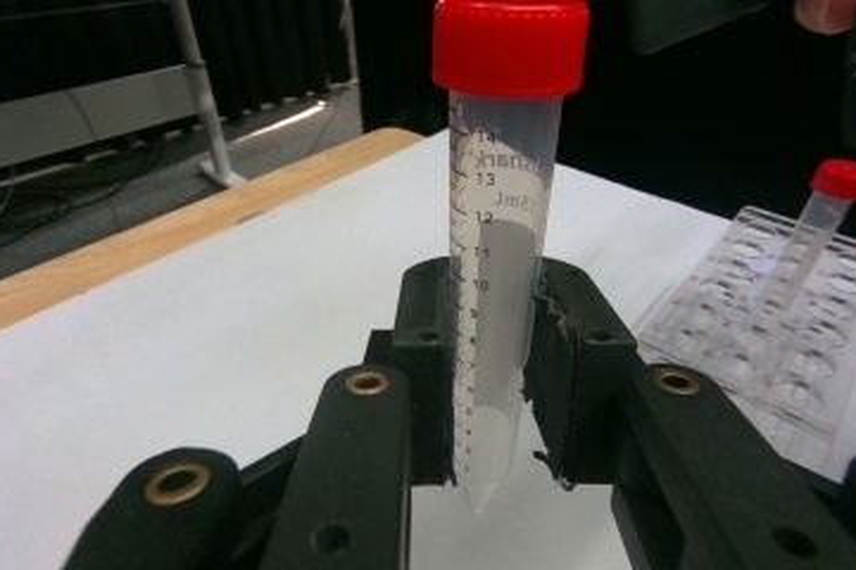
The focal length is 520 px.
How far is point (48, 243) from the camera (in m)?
1.499
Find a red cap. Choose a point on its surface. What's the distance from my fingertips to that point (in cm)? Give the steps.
Where the fingertips would meet: at (486, 320), depth ~ 11.4 cm
Red cap: at (507, 43), depth ~ 6.0 cm
Forward = object depth - fingertip depth = 6.0 - 11.4 = -5.4 cm
Right of the fingertips ~ -0.2 cm
Down from the fingertips ~ -3.6 cm
Total distance = sqrt(forward**2 + right**2 + down**2) = sqrt((-5.4)**2 + (-0.2)**2 + (-3.6)**2) = 6.5 cm
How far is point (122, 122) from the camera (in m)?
1.547
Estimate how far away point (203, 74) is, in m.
1.563
